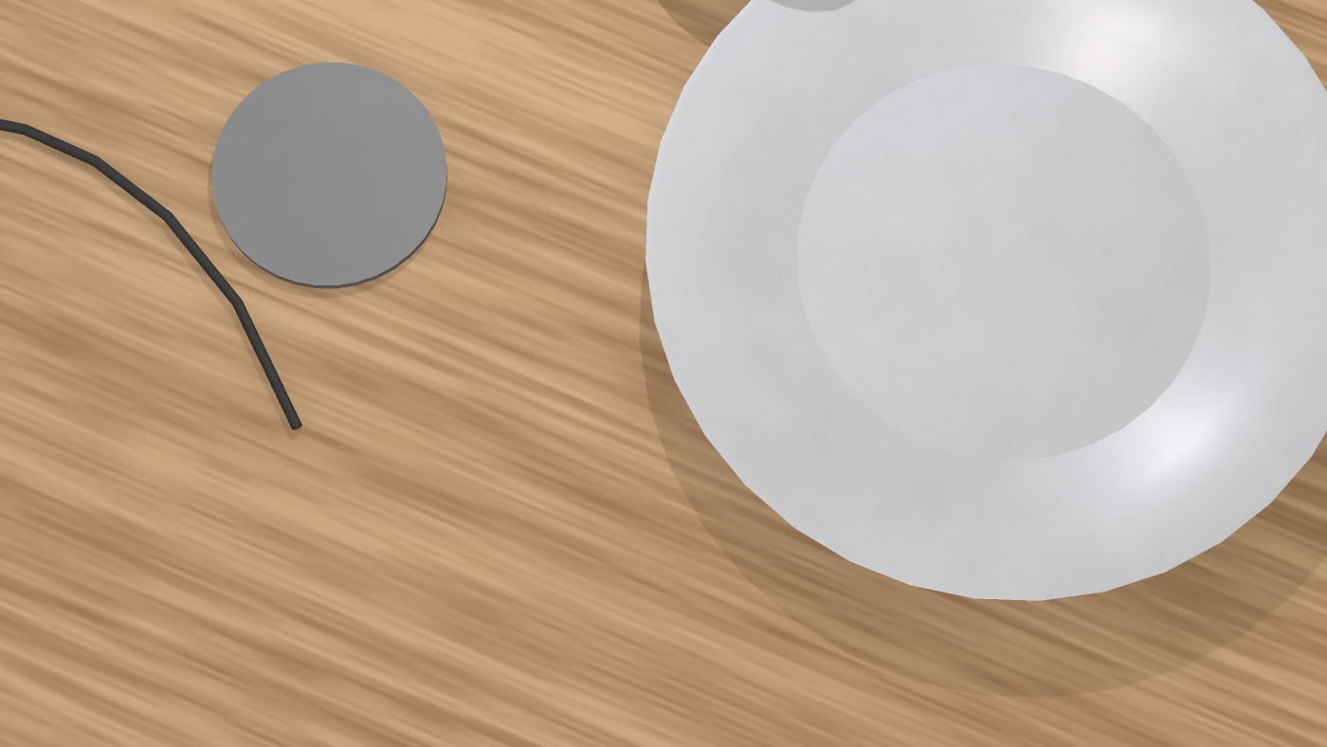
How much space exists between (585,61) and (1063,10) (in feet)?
0.595

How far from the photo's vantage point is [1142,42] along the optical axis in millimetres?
1331

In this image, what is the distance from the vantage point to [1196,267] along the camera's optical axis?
1.315 m

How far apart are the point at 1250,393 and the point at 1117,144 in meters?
0.109

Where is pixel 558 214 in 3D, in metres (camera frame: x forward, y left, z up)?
(1.322, 0.039, 0.059)

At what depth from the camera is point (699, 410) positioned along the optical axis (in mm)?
1277

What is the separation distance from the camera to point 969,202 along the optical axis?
1.321 metres

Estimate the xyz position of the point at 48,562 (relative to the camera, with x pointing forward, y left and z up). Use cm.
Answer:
(128.4, 22.3, -6.9)

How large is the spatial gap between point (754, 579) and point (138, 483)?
0.747ft

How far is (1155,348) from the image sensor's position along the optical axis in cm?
130.7

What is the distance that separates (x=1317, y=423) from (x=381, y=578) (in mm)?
344

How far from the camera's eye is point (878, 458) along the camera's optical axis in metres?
1.290

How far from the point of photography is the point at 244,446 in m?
1.297

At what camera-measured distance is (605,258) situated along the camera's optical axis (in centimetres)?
131.7

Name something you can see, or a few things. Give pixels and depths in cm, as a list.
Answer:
- coaster [329,175]: 132.0 cm
